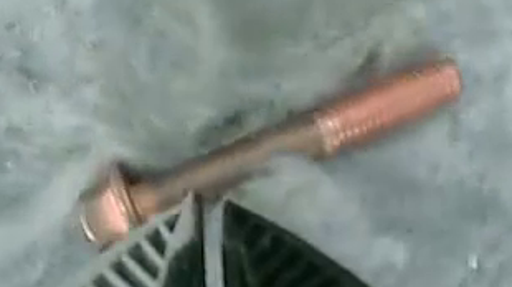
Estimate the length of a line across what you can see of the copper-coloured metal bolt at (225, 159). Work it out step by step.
True span ~ 7.9 cm
Edges: (79, 217), (457, 69)
Apparent span = sqrt((457 - 79)**2 + (217 - 69)**2) = 406 px
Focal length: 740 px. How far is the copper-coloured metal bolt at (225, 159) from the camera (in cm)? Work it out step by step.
Depth = focal length * true span / apparent span = 740 * 7.9 / 406 = 14.4 cm
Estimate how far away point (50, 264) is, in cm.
14.6
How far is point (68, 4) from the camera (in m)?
0.14
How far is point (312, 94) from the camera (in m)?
0.15
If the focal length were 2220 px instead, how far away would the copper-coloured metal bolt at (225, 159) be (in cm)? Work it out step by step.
Depth = focal length * true span / apparent span = 2220 * 7.9 / 406 = 43.2 cm
